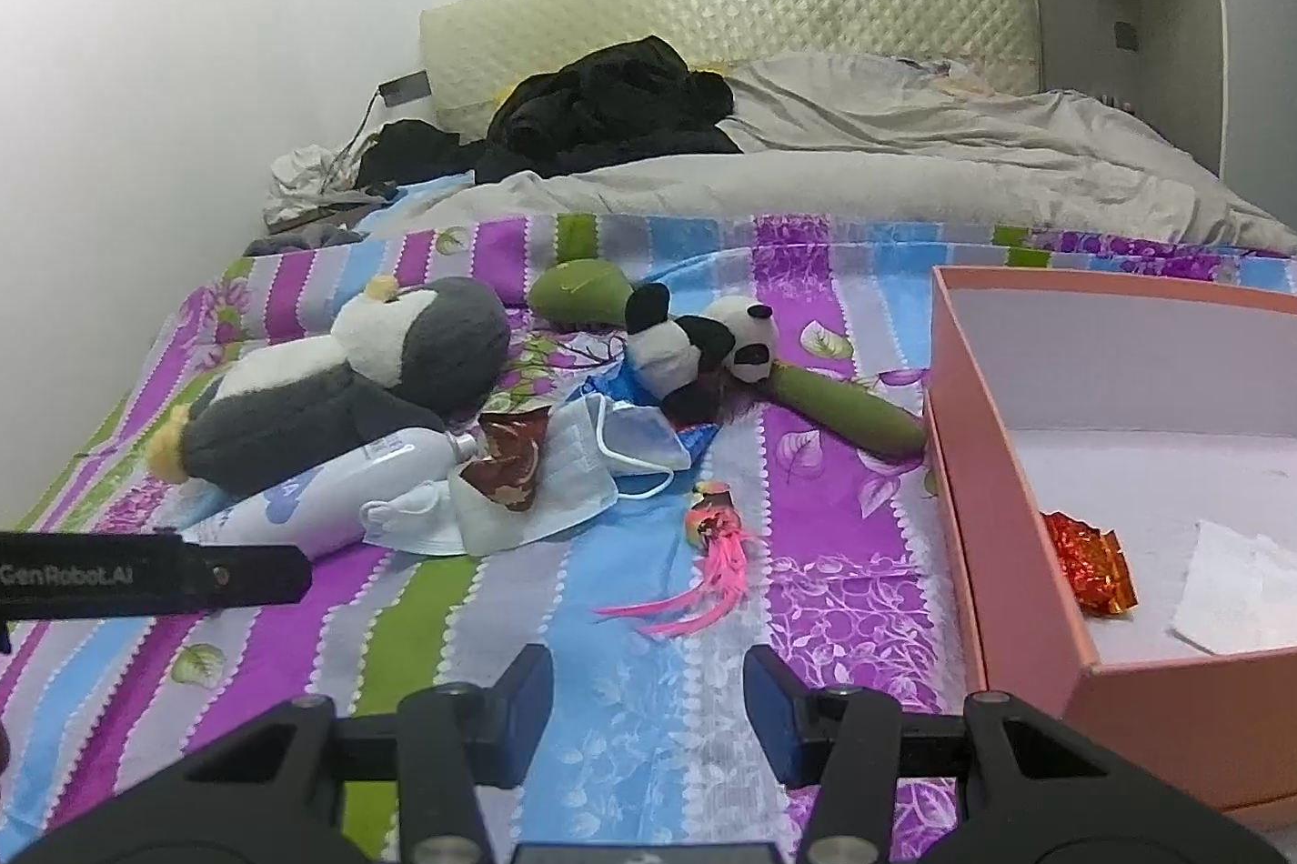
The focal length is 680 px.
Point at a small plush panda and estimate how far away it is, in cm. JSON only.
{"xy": [683, 356], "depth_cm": 45.0}
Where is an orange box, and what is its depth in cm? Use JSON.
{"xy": [1133, 406], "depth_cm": 37.2}
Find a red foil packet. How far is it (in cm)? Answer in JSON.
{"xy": [1088, 554], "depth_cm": 28.3}
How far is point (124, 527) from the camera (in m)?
0.503
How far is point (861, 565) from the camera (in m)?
0.345
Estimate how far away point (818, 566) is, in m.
0.352
